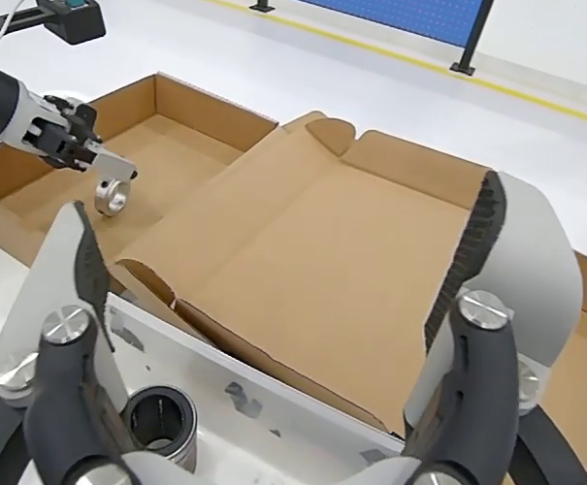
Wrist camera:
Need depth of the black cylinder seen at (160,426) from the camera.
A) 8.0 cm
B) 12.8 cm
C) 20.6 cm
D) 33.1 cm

D)

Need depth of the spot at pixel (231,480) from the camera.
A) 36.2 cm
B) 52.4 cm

A)

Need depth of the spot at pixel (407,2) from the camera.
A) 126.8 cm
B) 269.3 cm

B)

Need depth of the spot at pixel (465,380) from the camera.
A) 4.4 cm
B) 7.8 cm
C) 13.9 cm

B)

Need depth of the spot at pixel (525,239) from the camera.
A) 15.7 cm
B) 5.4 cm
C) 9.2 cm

C)

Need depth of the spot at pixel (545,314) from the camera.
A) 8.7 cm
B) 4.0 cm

A)

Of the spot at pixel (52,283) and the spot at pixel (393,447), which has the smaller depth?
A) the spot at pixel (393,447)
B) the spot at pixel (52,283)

B)

